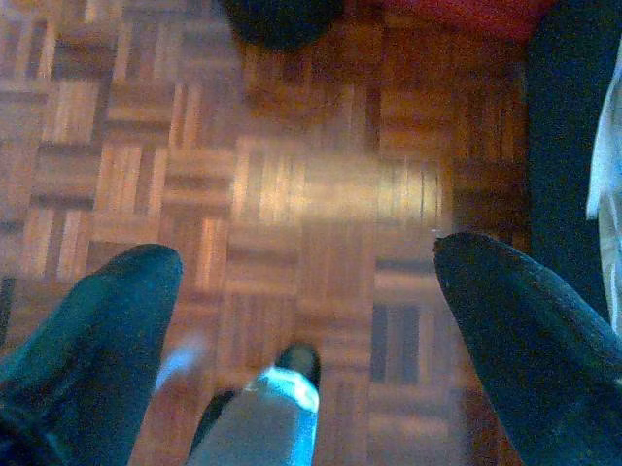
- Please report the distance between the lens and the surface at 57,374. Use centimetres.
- The surface at 57,374 sits 5.7cm from the camera.
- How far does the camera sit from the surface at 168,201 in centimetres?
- The surface at 168,201 appears at a camera distance of 70.7cm.
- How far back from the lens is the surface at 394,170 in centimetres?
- From the viewpoint of this photo, the surface at 394,170 is 67.1cm away.
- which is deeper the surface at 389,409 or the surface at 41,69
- Between the surface at 389,409 and the surface at 41,69, the more distant from the lens is the surface at 41,69.
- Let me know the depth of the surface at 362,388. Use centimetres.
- From the look of it, the surface at 362,388 is 64.3cm from the camera.
